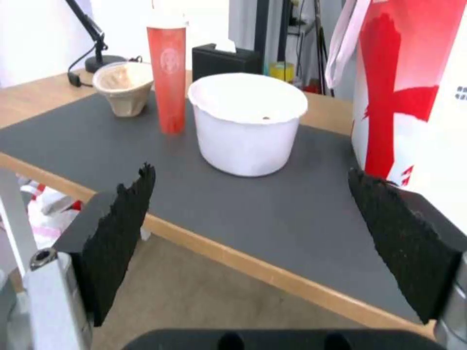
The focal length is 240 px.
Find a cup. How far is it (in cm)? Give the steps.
Position in the image: (166, 37)
Endpoints: (153, 77), (185, 77)
Size in pixels = 185 - 153 = 32 px
Physical size ≈ 6.4 cm
Distance = focal length * physical size / size in pixels = 240 * 6.4 / 32 = 48.0 cm
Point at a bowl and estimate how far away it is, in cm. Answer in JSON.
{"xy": [247, 113], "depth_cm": 57.5}
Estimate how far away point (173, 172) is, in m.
0.44
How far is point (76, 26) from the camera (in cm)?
117.9
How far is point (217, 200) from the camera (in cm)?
39.4
